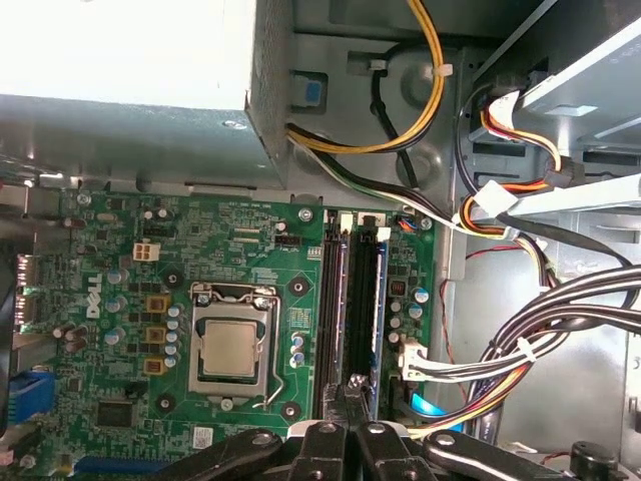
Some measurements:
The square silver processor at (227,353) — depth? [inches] ~9.2 in.
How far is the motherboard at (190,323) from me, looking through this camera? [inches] ~9.3 in.
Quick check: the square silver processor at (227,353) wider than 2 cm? Yep.
